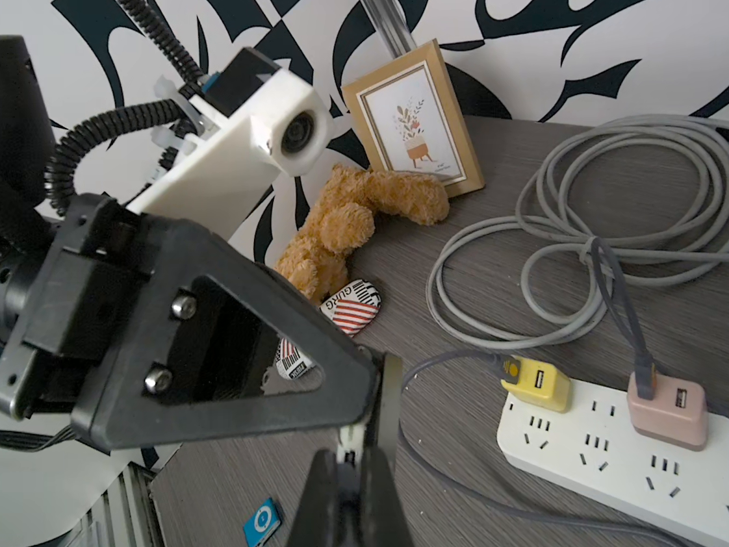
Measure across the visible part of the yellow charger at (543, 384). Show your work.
Physical size ~ 5.5 cm
Edge pixels: (503, 372), (570, 392)
Apparent size = sqrt((570 - 503)**2 + (392 - 372)**2) = 70 px
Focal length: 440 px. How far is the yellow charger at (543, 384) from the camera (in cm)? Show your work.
Depth = focal length * physical size / apparent size = 440 * 5.5 / 70 = 34.6 cm
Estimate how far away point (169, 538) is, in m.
0.528
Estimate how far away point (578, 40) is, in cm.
51.5
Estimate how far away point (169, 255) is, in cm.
13.5
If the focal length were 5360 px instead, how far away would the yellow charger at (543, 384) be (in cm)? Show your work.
Depth = focal length * physical size / apparent size = 5360 * 5.5 / 70 = 421.1 cm
